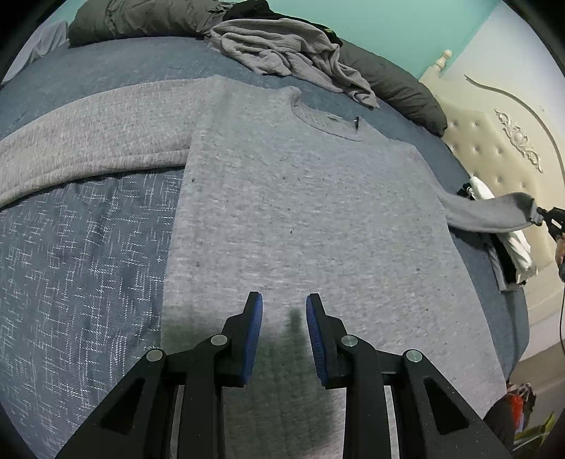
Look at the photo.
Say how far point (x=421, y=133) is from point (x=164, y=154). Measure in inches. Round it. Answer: Around 41 in, point to point.
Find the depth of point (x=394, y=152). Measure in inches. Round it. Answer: I'd say 15 in.
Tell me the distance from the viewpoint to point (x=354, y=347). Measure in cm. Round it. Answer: About 7 cm.
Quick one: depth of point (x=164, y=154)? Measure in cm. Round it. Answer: 17 cm or so.
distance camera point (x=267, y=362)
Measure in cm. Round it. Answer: Maybe 13 cm.
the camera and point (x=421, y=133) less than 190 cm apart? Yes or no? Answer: yes
